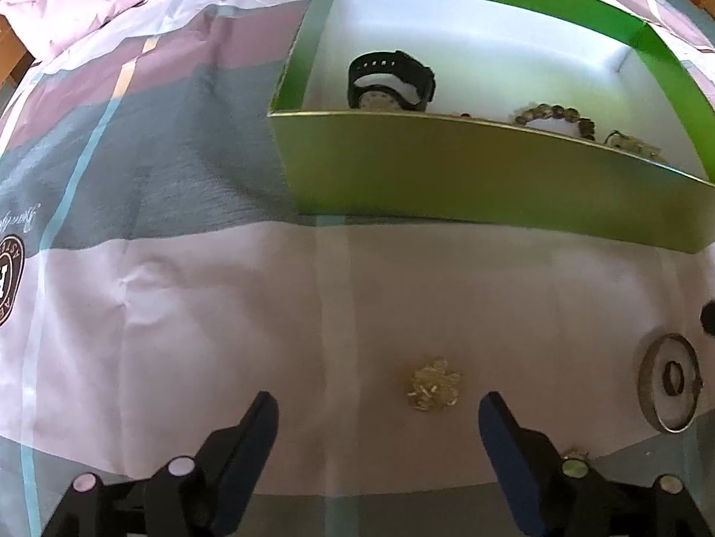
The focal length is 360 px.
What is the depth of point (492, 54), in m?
0.224
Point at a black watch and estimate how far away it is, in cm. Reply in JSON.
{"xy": [400, 65], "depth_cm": 19.7}
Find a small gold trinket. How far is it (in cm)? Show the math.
Pixel: (433, 384)
Edge pixels: (409, 381), (457, 387)
Apparent size = √((457 − 409)² + (387 − 381)²) = 48 px
Real size ≈ 2.0 cm
Distance = focal length × real size / apparent size = 360 × 2.0 / 48 = 15.0 cm
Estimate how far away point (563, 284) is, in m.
0.168
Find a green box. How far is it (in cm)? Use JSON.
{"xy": [446, 165], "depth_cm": 13.5}
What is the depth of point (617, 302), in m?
0.166
